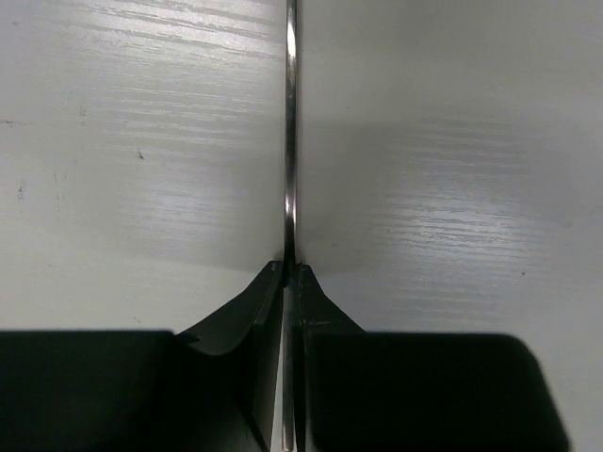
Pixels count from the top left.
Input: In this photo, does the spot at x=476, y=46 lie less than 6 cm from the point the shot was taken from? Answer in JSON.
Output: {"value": false}
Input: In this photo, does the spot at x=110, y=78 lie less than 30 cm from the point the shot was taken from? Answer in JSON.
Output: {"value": true}
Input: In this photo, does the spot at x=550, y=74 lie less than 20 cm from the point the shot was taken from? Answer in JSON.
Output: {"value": true}
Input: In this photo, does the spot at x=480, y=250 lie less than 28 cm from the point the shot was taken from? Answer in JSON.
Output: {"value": true}
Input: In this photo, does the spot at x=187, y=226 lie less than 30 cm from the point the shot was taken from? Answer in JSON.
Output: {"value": true}
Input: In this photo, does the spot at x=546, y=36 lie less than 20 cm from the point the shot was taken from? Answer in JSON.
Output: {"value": true}
